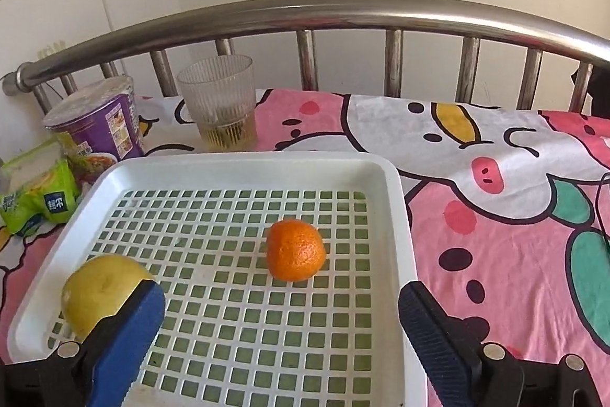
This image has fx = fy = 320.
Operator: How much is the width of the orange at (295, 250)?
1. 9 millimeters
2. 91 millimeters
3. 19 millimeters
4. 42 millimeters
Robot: 4
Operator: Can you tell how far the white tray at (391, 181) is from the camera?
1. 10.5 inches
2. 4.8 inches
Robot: 1
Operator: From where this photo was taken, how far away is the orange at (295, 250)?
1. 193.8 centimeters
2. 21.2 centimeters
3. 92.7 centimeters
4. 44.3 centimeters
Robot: 2
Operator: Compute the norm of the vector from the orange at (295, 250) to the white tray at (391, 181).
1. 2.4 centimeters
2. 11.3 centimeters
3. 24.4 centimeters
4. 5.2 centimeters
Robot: 2
